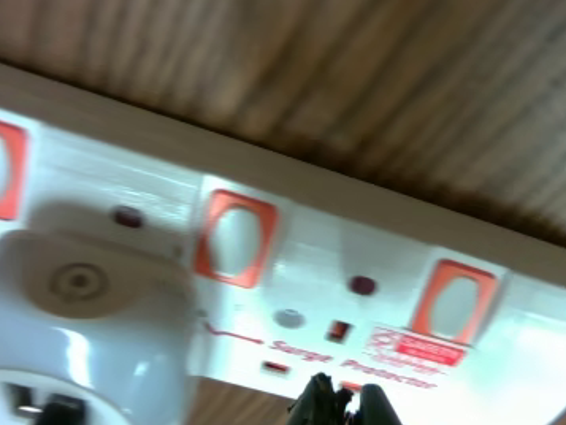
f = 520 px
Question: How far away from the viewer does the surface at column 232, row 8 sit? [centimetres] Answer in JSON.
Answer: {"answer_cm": 11.3}

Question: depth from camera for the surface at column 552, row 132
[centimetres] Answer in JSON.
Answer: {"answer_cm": 11.6}

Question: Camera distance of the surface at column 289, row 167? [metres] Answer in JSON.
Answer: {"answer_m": 0.126}

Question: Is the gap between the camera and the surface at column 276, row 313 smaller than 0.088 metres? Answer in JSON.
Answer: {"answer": false}

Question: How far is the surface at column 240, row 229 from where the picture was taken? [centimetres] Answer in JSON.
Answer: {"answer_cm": 11.9}

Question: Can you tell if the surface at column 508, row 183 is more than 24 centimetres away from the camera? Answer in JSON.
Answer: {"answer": false}

